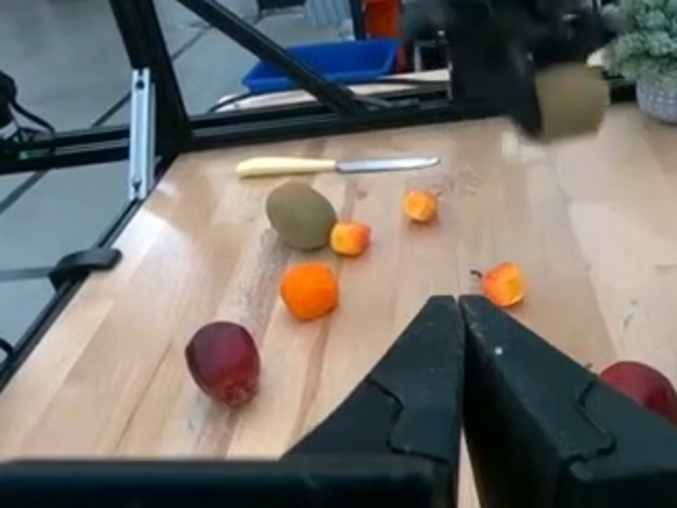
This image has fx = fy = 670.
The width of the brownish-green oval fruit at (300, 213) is 0.06 metres.
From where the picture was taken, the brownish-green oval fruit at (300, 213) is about 0.56 metres away.
